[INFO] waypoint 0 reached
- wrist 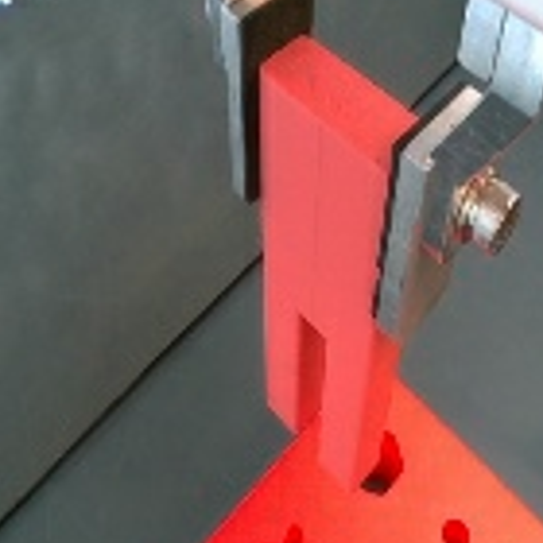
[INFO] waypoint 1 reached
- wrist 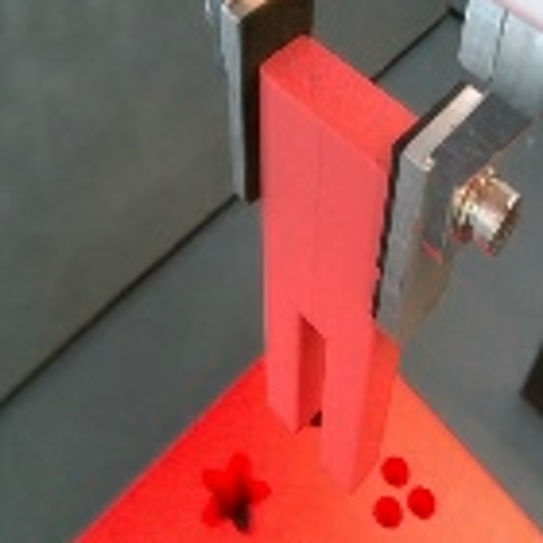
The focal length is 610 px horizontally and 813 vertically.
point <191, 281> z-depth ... 0.476 meters.
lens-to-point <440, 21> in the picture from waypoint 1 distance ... 0.630 meters.
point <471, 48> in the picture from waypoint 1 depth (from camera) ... 0.109 meters.
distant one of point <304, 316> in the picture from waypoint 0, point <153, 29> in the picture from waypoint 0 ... Point <153, 29> in the picture from waypoint 0.
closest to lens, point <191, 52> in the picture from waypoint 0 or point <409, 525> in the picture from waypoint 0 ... Point <409, 525> in the picture from waypoint 0.
